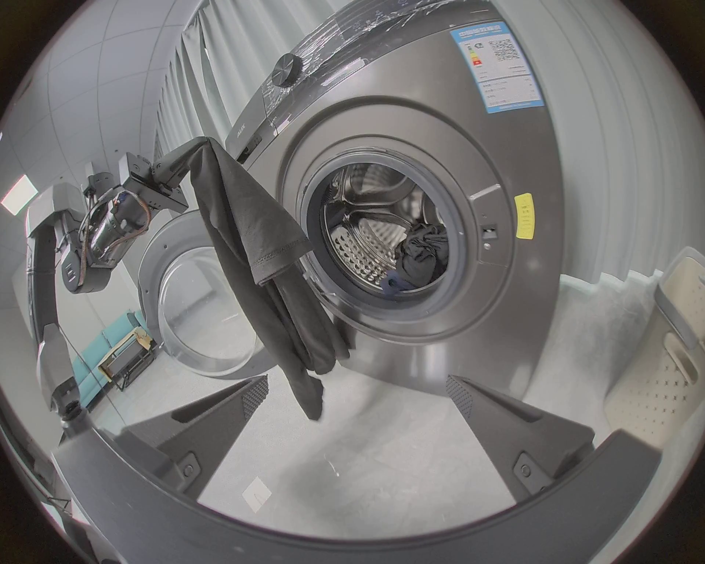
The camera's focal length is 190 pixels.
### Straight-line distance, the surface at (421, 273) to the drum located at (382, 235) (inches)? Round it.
10 in

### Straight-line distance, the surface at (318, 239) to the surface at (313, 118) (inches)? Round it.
10 in

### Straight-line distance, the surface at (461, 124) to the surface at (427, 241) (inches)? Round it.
11 in

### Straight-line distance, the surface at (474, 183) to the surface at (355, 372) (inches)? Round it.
26 in

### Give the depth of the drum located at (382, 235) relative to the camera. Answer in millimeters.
633 mm

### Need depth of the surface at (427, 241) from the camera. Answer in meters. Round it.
0.43 m

